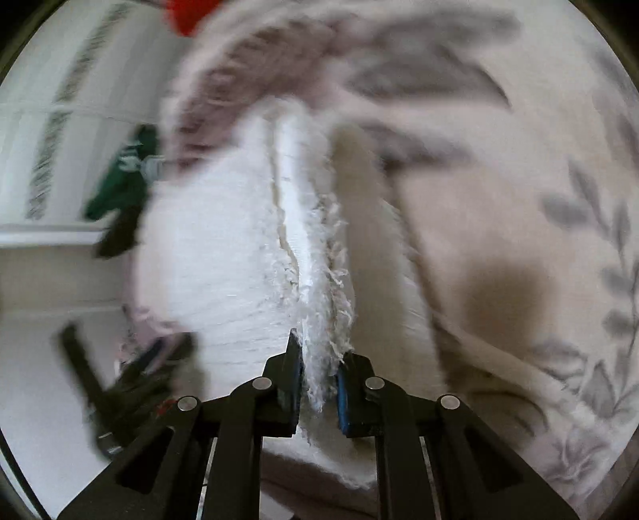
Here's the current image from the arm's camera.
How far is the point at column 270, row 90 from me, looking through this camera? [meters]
The point at column 270, row 90 sits about 0.243 m away.

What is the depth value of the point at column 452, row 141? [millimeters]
Depth: 137 mm.

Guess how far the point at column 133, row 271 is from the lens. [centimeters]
It's 56.4 cm away.

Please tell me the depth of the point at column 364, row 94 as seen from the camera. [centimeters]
About 17.6 cm.

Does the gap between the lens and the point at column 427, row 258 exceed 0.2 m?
Nope

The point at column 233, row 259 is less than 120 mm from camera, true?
Nope

